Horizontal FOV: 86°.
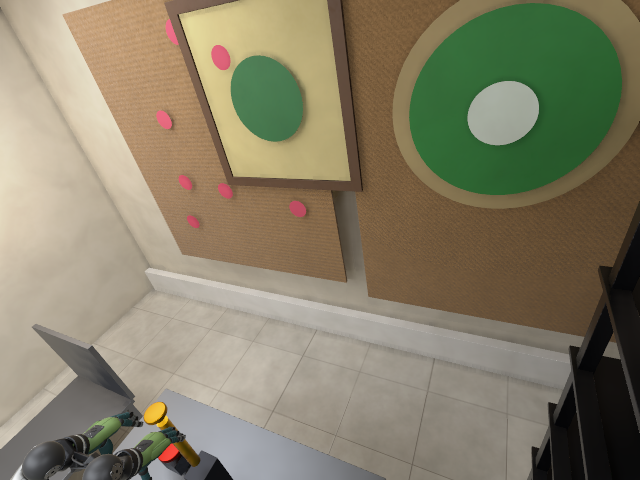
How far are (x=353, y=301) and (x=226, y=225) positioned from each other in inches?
46.22

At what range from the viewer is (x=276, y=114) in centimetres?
185.3

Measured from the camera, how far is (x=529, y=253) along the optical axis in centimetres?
175.8

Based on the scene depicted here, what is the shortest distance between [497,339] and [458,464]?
0.850 m

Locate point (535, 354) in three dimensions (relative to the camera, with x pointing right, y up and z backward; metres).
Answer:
(1.385, -0.736, -2.221)

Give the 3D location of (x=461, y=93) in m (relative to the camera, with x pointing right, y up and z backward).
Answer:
(0.592, 0.613, -1.445)

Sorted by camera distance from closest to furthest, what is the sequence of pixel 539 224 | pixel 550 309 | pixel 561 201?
pixel 561 201 < pixel 539 224 < pixel 550 309

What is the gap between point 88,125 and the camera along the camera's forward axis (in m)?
2.888

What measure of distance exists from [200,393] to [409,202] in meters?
2.188

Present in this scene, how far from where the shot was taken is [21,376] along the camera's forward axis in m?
2.881

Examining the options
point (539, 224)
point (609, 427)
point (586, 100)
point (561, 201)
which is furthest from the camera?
point (539, 224)

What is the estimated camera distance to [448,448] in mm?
2118

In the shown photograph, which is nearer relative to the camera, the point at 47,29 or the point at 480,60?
the point at 480,60

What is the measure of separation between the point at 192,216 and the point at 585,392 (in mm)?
2544

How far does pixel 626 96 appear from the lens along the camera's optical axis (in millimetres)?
1245

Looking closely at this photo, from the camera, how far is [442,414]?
2.288m

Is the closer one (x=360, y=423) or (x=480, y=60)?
(x=480, y=60)

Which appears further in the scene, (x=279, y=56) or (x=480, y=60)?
(x=279, y=56)

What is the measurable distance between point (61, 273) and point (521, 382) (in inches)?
149.93

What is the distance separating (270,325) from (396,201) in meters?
1.857

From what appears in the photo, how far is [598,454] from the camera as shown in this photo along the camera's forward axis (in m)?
1.031

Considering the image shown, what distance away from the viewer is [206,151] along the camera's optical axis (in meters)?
2.262

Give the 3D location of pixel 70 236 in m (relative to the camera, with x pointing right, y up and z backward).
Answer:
(-2.242, 0.031, -3.105)
